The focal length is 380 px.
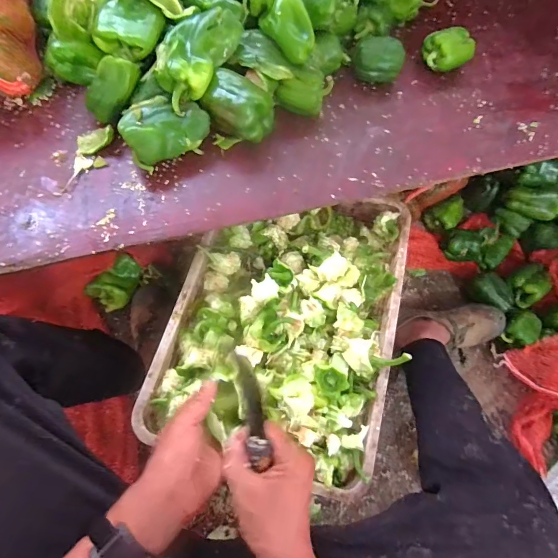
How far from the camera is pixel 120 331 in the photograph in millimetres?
901

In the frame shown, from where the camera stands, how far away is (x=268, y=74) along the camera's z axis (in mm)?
624

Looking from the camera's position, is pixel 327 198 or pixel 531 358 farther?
pixel 531 358

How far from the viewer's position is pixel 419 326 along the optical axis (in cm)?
84.9

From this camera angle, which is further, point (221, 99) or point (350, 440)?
point (221, 99)

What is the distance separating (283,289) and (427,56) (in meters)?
0.543

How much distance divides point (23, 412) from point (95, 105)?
471 millimetres

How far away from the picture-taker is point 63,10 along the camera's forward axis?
1.909 ft

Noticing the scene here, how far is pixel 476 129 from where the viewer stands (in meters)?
0.706

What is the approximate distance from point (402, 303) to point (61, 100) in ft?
2.787

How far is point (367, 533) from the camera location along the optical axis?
18.41 inches

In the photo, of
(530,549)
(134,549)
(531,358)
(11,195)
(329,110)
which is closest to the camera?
(134,549)

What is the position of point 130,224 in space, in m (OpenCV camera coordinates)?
(-0.228, -0.084, 0.580)

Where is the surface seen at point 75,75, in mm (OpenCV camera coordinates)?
(-337, -337, 624)

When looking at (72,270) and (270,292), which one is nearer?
(270,292)

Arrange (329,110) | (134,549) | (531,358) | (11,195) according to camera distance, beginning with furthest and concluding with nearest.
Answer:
(531,358) > (329,110) > (11,195) > (134,549)

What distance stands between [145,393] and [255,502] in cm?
26.6

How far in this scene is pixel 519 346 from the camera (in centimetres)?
86.2

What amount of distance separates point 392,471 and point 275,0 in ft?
2.983

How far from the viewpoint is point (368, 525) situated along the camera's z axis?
0.475 meters

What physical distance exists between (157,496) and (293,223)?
480 mm

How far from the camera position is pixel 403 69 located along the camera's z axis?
2.453 ft

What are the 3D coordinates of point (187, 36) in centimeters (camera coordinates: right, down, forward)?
(-14.5, -38.4, 59.4)
